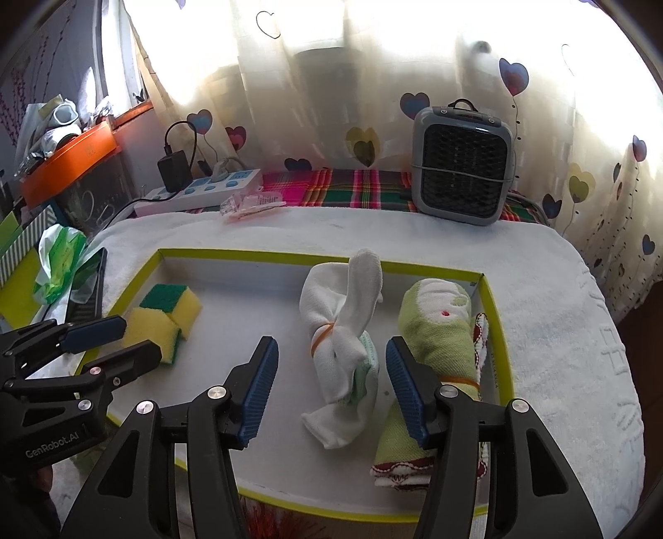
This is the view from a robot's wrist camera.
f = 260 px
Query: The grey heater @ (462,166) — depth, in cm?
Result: 22.6
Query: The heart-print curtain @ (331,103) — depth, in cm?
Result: 32.6
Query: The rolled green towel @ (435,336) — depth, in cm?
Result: 11.1
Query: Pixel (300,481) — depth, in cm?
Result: 10.0
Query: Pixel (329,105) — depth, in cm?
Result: 32.8
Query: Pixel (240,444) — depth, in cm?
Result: 6.1
